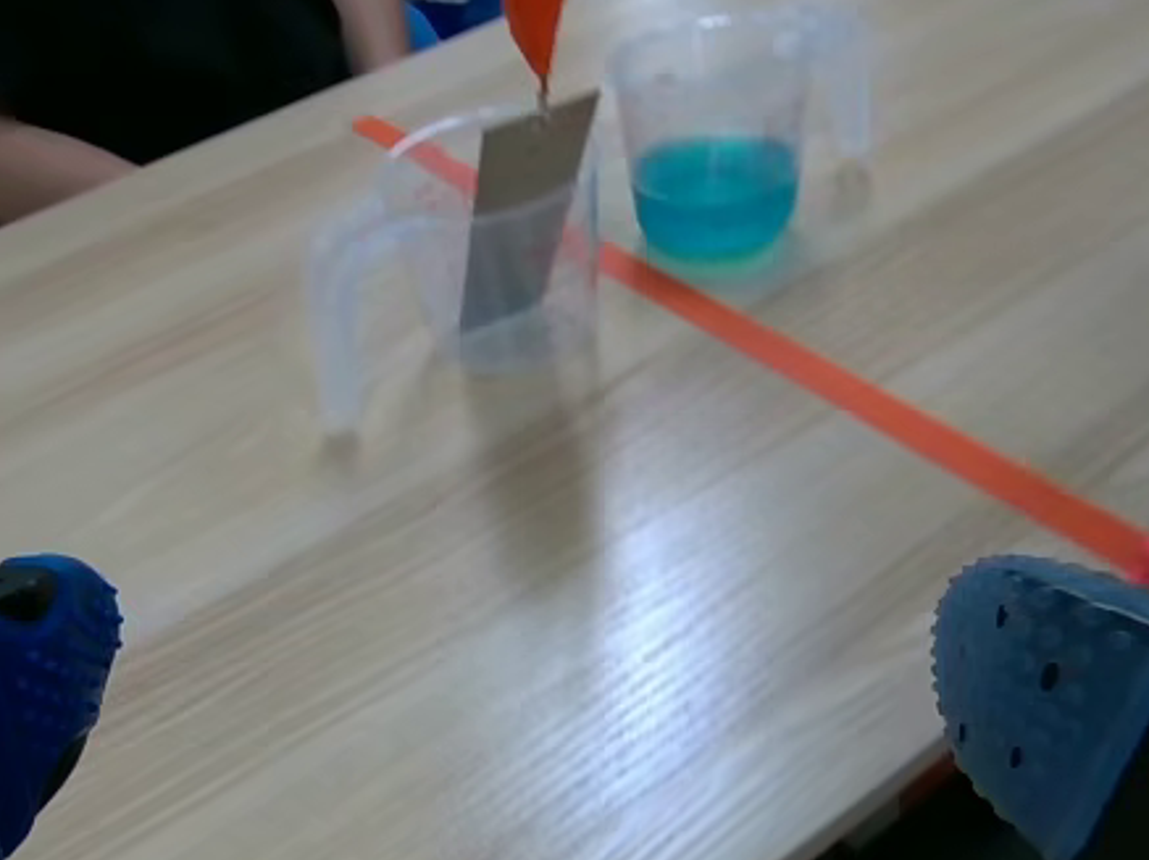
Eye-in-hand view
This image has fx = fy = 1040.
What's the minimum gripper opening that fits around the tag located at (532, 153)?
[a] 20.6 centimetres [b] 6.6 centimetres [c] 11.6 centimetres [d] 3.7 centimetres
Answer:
d
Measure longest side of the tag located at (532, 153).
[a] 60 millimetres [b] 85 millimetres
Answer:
b
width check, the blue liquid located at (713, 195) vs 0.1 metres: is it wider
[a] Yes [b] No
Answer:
b
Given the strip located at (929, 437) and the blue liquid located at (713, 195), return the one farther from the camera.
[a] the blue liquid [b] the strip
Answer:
a
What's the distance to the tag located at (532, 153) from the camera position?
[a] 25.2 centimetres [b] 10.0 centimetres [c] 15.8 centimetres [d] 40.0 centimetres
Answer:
d
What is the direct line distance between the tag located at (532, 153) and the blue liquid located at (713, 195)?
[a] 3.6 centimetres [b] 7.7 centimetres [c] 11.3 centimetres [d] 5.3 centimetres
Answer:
c
